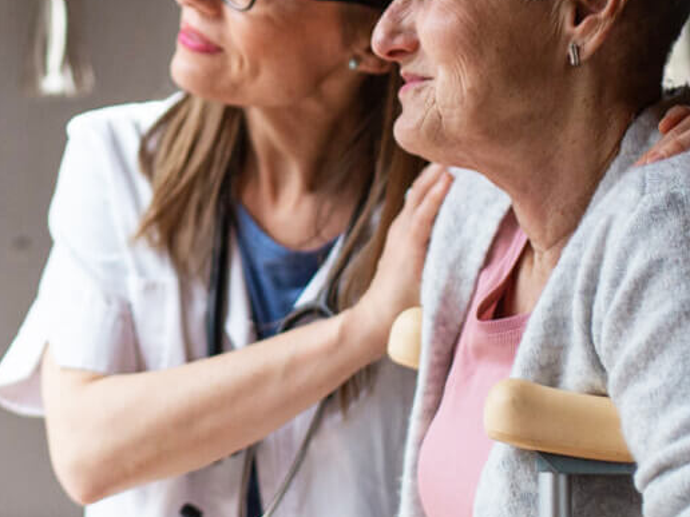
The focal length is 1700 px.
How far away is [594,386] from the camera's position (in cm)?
122

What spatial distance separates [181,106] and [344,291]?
0.96 ft

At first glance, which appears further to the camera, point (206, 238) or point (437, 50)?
point (206, 238)

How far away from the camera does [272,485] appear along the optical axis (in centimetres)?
174

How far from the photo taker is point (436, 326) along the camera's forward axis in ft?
4.86

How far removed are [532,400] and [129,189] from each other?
0.73m

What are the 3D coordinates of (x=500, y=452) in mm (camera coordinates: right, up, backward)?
(117, -145, -1283)

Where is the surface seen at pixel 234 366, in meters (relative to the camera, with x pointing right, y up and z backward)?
(-0.10, -0.10, -1.61)

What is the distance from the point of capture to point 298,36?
1.65 meters

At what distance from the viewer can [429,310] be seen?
148 cm

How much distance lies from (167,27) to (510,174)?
1.16 meters

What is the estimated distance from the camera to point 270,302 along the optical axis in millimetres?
1766

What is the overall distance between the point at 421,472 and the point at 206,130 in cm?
47

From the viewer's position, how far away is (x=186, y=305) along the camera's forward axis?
175 cm

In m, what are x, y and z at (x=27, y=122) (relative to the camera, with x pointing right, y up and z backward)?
(-0.46, 0.20, -2.48)

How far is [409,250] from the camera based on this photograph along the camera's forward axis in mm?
1582

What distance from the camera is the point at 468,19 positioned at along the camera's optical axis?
1.32 metres

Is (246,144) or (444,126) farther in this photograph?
(246,144)

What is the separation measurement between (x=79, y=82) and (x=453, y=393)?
1.02m

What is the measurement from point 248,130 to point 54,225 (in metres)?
0.23

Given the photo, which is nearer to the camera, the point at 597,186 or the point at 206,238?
the point at 597,186
